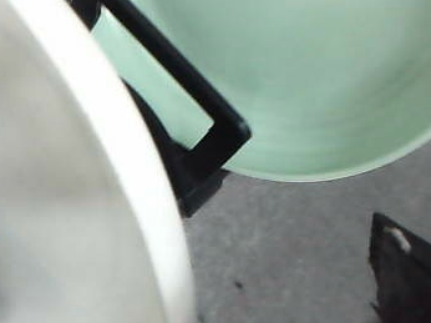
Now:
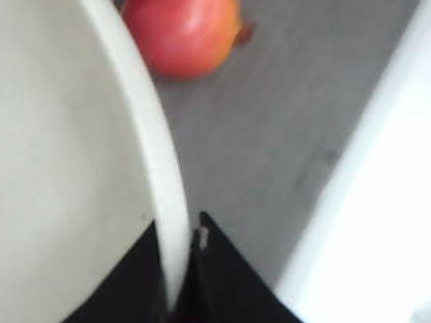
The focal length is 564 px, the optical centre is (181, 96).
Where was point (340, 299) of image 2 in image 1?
out of view
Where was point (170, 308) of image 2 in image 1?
on the gripper
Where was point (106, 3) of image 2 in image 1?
moved
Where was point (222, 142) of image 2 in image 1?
out of view
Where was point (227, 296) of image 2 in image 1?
on the gripper
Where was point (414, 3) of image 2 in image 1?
out of view
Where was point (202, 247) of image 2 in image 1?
on the gripper
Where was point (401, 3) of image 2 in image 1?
out of view
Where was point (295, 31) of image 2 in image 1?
out of view
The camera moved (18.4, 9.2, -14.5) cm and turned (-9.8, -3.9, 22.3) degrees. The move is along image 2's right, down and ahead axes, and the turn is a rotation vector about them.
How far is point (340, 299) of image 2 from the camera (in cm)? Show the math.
Same point in image 1: out of view, so can't triangulate
Depth ~ 39.3 cm
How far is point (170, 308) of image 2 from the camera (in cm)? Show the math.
Same point in image 1: it moves with the camera, so can't triangulate
Depth ~ 10.1 cm
